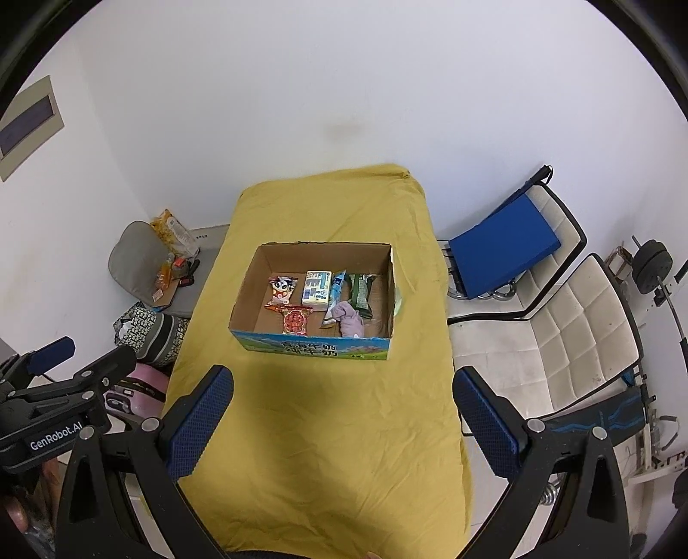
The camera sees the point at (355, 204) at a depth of 86.8 cm.
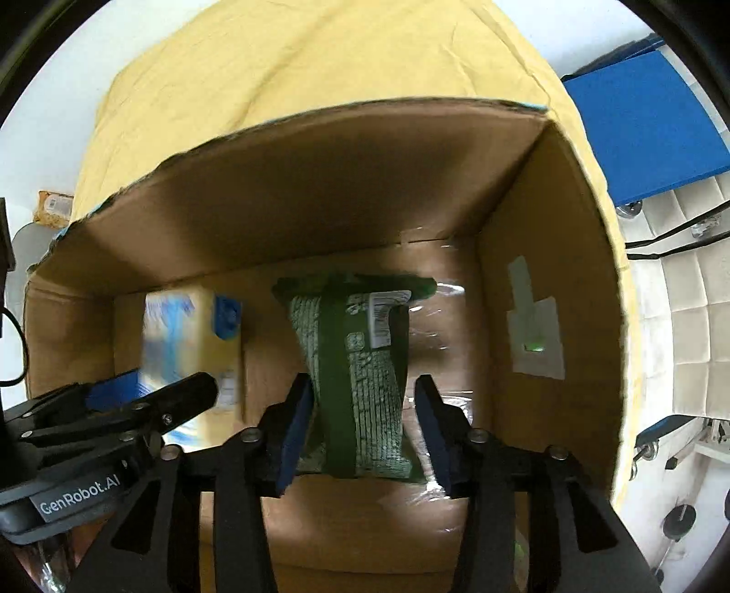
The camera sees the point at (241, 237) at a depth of 12.9 cm.
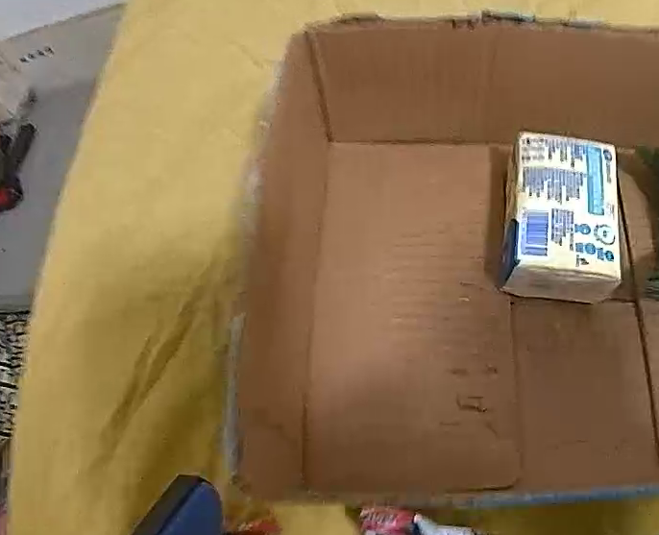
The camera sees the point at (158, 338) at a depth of 37.1 cm.
